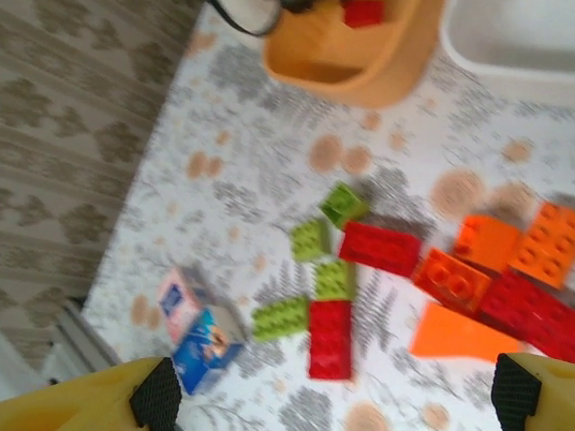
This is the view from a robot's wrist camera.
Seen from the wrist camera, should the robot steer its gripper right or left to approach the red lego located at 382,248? right
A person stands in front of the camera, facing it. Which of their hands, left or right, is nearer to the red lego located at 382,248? left
